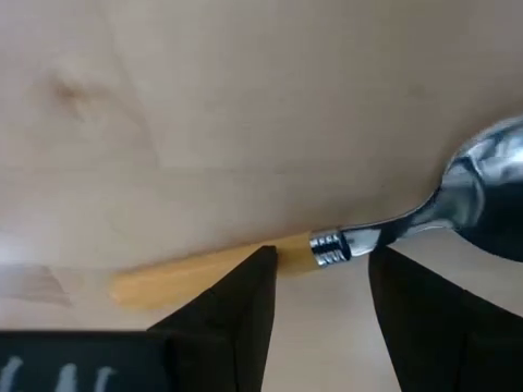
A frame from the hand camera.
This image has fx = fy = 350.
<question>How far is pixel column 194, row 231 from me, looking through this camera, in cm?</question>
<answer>11.9</answer>
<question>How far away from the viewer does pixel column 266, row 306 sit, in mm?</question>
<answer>84</answer>
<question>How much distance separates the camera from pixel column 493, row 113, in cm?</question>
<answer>7.6</answer>
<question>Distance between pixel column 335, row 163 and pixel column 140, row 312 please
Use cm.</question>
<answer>11.0</answer>
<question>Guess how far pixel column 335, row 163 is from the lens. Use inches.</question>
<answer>3.7</answer>
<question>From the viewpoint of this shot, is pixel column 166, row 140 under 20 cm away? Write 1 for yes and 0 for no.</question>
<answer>1</answer>
